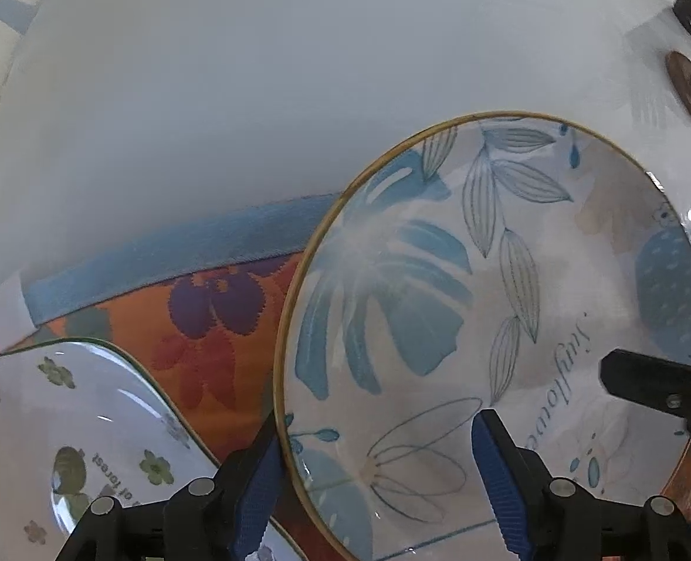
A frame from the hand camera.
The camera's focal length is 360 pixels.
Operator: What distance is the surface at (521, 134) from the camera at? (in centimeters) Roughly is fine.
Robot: Somewhere near 13 cm.
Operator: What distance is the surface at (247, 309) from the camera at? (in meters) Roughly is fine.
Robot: About 0.13 m.
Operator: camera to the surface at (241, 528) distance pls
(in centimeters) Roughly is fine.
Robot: Depth: 6 cm.
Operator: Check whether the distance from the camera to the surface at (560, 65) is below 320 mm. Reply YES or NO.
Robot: YES
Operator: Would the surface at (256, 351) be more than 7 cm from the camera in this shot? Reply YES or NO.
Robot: YES
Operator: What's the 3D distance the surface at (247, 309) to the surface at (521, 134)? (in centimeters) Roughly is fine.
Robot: About 13 cm apart.
